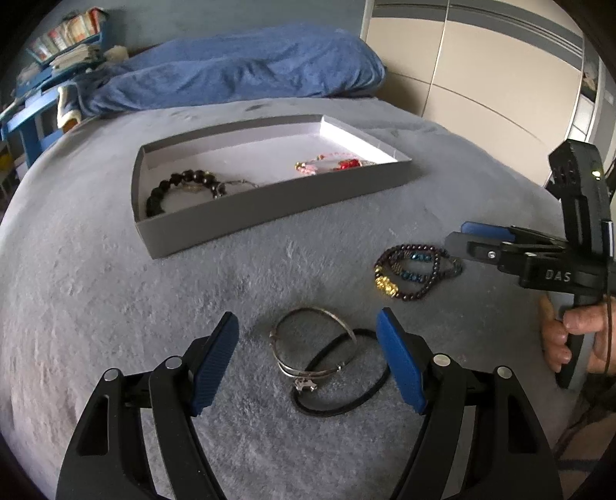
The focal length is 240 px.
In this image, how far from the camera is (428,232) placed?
21.1 cm

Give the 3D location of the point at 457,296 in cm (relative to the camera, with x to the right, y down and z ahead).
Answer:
(11.7, 3.3, 15.7)

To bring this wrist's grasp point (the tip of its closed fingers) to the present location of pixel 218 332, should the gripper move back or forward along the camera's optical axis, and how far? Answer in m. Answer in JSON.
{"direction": "back", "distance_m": 0.042}

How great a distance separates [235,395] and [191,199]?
181 mm

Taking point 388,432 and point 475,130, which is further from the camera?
point 475,130

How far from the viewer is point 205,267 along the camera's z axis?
0.507 feet

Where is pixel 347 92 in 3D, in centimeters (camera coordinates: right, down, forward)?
(16.0, -67.0, 80.8)

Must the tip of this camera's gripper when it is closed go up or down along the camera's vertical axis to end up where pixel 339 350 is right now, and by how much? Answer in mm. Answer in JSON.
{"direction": "down", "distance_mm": 19}

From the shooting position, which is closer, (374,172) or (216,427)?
(216,427)

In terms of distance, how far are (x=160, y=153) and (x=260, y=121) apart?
14.9 cm

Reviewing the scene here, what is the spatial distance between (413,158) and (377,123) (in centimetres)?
23.9

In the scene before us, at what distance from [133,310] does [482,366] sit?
0.770 ft

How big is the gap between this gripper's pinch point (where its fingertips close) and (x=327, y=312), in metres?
0.014

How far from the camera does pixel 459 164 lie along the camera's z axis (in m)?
0.395

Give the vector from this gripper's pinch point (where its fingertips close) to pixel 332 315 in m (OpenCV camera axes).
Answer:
(0.015, 0.002, 0.007)

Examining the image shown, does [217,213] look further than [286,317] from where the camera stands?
Yes

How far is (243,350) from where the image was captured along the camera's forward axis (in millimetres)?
118

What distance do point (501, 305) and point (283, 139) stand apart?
0.349 m

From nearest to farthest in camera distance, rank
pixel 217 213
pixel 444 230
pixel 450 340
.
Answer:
pixel 450 340 → pixel 217 213 → pixel 444 230

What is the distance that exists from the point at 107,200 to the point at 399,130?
0.613 m

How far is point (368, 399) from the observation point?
10.3 cm

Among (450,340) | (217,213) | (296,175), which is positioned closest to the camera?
(450,340)

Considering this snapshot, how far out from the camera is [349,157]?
1.020ft

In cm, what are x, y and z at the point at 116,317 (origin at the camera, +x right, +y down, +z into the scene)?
(-12.7, 4.1, 11.5)

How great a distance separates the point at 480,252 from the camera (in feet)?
0.439

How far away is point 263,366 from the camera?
113 millimetres

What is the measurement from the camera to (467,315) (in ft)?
0.473
